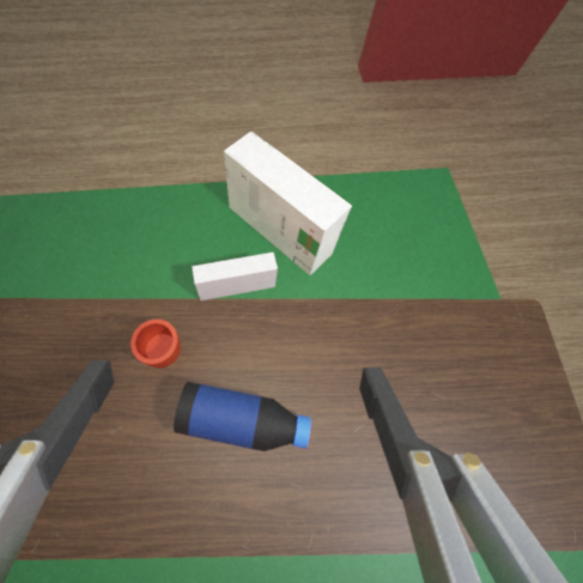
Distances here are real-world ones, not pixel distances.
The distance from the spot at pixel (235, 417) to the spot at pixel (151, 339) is 14 centimetres.
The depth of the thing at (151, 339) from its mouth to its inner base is 3 centimetres.
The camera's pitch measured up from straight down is 24 deg.
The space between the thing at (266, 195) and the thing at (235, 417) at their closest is 16 centimetres.
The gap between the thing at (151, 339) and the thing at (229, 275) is 5 centimetres.
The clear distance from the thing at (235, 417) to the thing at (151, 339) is 3 centimetres.
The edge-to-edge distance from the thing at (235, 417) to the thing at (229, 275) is 10 centimetres.
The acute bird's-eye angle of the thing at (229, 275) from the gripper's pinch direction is 13 deg.
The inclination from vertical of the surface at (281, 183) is 90 deg.
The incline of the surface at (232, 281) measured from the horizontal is 89 deg.
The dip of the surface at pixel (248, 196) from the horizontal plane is 90 deg.
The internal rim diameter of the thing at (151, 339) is 4 centimetres.
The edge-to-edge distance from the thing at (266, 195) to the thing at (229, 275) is 3 centimetres.
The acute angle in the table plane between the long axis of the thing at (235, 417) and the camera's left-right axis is 9 deg.
